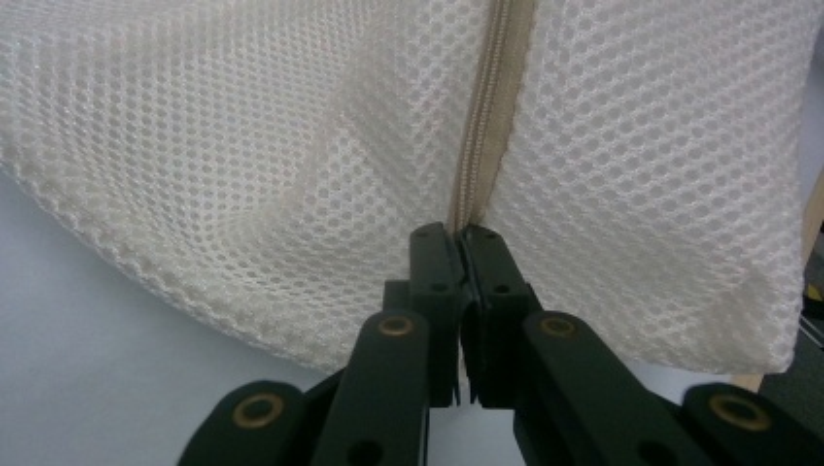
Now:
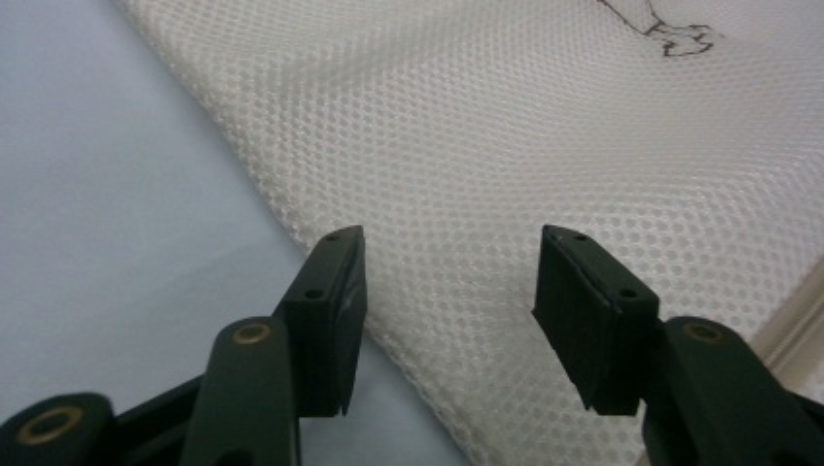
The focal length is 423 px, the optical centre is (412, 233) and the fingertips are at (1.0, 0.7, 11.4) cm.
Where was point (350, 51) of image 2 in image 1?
[136, 37]
